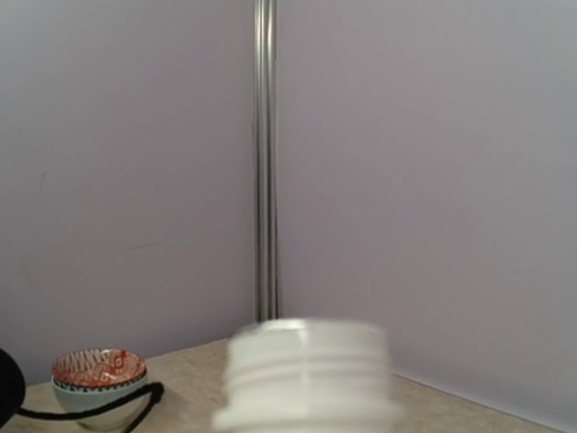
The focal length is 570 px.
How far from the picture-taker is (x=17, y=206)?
31.54 inches

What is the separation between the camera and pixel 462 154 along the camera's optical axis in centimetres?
76.7

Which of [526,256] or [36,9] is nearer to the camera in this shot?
[526,256]

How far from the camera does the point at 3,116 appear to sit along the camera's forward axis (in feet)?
2.540

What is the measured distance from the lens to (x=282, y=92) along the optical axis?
104.9cm

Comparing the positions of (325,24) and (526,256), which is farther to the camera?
(325,24)

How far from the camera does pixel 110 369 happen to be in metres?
0.725

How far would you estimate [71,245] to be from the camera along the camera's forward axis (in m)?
0.862

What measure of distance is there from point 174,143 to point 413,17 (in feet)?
1.449

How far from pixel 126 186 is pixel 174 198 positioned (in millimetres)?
94

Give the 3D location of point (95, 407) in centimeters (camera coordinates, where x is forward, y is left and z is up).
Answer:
(62.8, 22.5, -22.1)

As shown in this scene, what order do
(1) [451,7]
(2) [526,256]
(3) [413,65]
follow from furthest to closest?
(3) [413,65]
(1) [451,7]
(2) [526,256]

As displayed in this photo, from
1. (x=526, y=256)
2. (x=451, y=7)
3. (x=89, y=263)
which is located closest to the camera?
(x=526, y=256)

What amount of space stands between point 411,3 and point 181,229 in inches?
20.91

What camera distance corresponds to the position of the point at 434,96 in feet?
2.609

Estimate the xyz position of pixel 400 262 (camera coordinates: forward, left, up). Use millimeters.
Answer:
(868, -172, -71)

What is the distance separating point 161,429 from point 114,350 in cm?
12.8

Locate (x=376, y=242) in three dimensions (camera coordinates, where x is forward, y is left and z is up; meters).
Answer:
(0.903, -0.139, -0.041)

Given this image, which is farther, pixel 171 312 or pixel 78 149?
pixel 171 312

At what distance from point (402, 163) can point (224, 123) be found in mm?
349

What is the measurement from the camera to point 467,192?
2.515 feet

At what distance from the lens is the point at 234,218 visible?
1.066 meters

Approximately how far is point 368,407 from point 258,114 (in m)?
1.022
